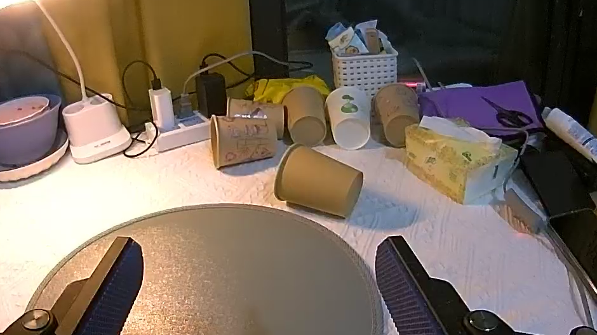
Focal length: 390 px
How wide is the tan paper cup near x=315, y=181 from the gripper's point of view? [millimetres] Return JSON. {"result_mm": 58}
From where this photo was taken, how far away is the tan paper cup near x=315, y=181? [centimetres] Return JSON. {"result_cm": 40.6}
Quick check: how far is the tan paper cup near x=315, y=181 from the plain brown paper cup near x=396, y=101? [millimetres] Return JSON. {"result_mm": 227}
